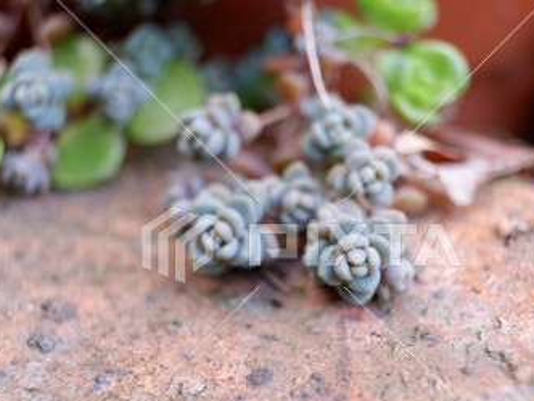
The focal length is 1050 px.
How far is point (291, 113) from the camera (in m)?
0.177
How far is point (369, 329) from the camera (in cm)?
14.2
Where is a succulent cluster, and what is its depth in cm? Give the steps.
Pixel: (359, 253)
Endpoints: (309, 231), (412, 277)
Size in the image = √((412 − 309)² + (277 − 231)²) = 113 px
Actual size ≈ 1.5 cm
Depth = focal length × actual size / size in the image = 1050 × 1.5 / 113 = 13.9 cm
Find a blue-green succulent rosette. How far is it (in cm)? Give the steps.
Pixel: (227, 232)
Endpoints: (221, 186), (229, 269)
Size in the image = √((229 − 221)² + (269 − 186)²) = 83 px
Actual size ≈ 1.2 cm
Depth = focal length × actual size / size in the image = 1050 × 1.2 / 83 = 15.2 cm
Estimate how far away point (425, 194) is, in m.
0.168
